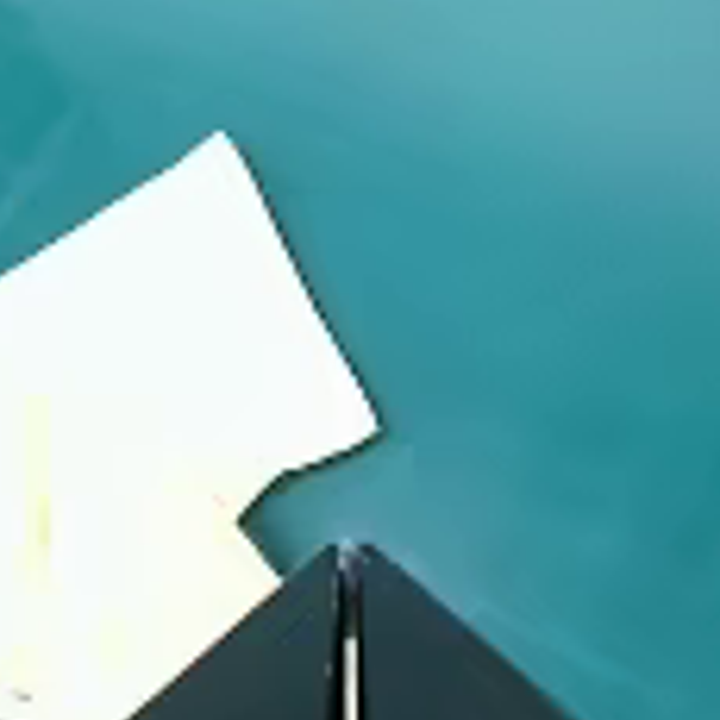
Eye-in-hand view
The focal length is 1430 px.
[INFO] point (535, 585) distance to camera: 60.4 cm.
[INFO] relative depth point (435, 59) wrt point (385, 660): 59.6 cm.
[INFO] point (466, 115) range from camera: 71.0 cm.
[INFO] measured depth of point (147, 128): 75.2 cm.
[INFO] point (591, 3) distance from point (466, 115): 8.5 cm.
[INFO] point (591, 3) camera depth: 72.1 cm.
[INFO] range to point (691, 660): 57.8 cm.
